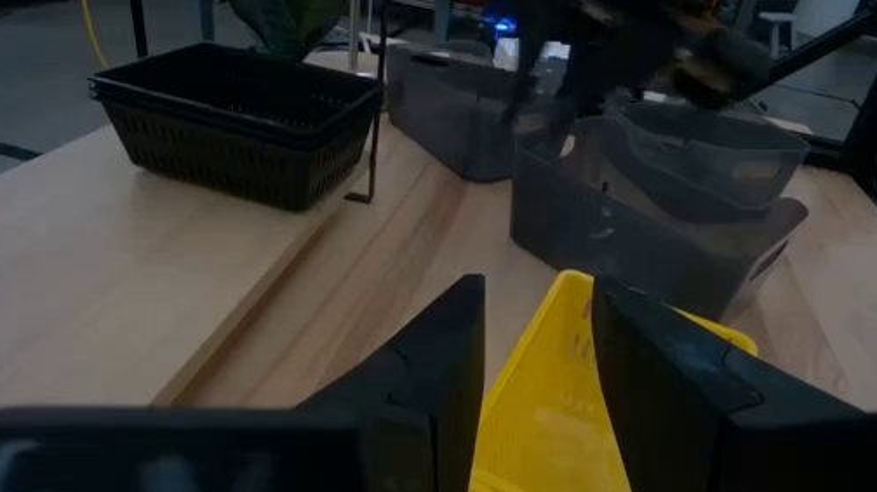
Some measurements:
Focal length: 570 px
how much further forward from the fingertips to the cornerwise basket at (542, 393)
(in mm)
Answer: The cornerwise basket at (542, 393) is 169 millimetres ahead.
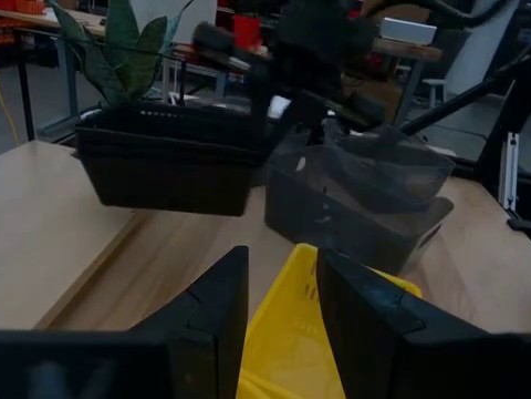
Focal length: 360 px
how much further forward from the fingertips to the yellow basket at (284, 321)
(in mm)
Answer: The yellow basket at (284, 321) is 168 millimetres ahead.
